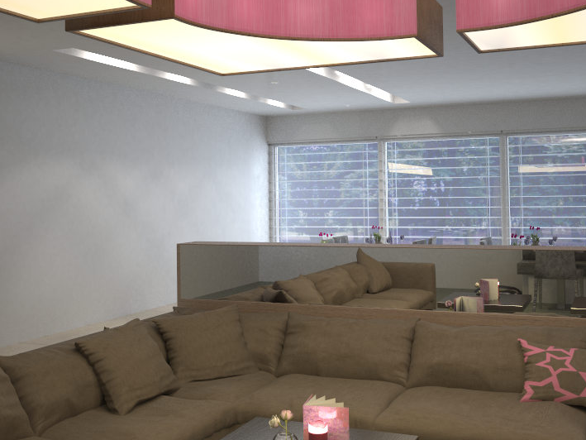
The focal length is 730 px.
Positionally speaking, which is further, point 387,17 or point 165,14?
point 387,17

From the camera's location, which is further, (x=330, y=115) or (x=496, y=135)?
(x=330, y=115)

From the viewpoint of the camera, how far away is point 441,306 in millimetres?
3733

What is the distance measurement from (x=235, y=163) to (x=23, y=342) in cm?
445

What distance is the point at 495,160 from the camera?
10029mm

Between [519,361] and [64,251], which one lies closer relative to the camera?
[519,361]

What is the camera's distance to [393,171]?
34.9 feet

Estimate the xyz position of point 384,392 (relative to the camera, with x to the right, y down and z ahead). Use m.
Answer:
(0.41, 0.77, 3.33)

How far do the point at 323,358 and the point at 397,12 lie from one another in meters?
1.70

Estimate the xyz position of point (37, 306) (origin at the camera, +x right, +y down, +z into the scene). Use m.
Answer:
(-2.36, 0.79, 6.87)

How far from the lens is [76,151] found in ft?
24.0

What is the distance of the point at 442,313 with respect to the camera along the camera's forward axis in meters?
3.73

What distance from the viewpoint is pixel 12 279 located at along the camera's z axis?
6.58 m

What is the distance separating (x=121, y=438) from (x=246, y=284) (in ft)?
4.98

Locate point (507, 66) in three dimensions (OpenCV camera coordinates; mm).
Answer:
(2089, -1489, 6989)

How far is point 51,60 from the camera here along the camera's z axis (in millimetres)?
6405

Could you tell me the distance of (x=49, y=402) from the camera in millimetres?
2917

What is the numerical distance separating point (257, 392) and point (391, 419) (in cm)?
67

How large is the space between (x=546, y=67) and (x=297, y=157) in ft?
15.9

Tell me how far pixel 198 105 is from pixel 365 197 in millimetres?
2922

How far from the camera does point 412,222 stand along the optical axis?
1055cm

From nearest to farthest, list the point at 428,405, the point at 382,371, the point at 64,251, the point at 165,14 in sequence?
1. the point at 165,14
2. the point at 428,405
3. the point at 382,371
4. the point at 64,251

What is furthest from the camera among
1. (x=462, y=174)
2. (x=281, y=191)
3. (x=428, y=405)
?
(x=281, y=191)
